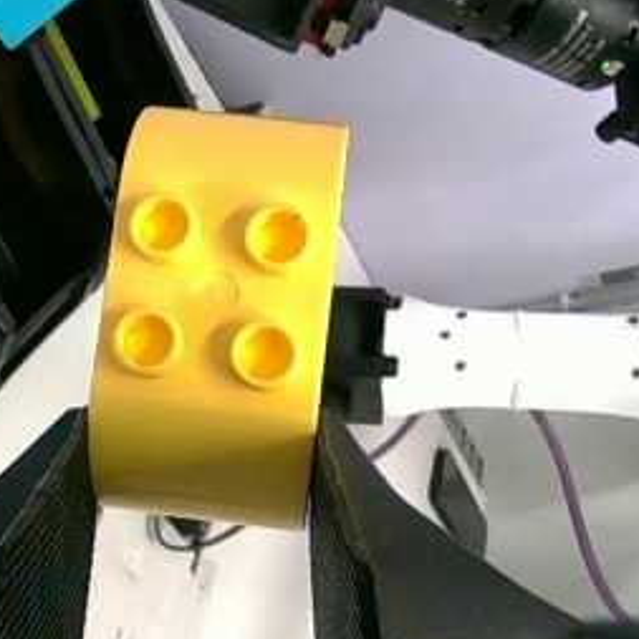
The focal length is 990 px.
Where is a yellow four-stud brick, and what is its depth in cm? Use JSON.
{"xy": [215, 316], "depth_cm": 13.4}
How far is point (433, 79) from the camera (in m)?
0.808
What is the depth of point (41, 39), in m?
0.496
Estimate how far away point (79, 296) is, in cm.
55.1
